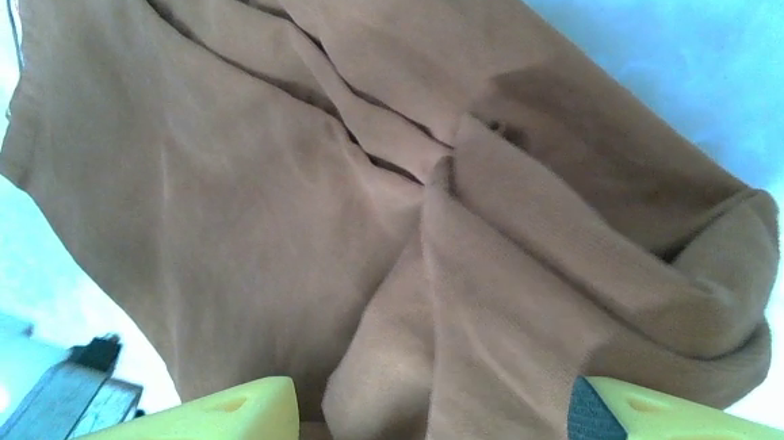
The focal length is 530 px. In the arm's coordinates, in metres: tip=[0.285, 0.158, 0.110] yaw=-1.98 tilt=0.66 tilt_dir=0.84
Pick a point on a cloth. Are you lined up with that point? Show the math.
Cloth: pixel (339, 169)
Spot straight below the gripper: (532, 321)
Error right in the picture ≈ -0.102 m
Error up in the picture ≈ 0.018 m
Picture right, in the arm's axes = (cos(yaw), sin(yaw)) = (cos(-1.98), sin(-1.98)) = (-0.398, -0.917)
Picture up, in the arm's axes = (-sin(yaw), cos(yaw)) = (0.917, -0.398)
Move = error right × picture right + error up × picture up = -0.102 × (-0.398, -0.917) + 0.018 × (0.917, -0.398) = (0.057, 0.086) m
New position = tip + move = (0.285, 0.158) + (0.057, 0.086) = (0.342, 0.244) m
Distance to move = √(0.057² + 0.086²) = 0.103 m
Lined up (within 0.02 m)? 0.103 ≥ 0.02, so no
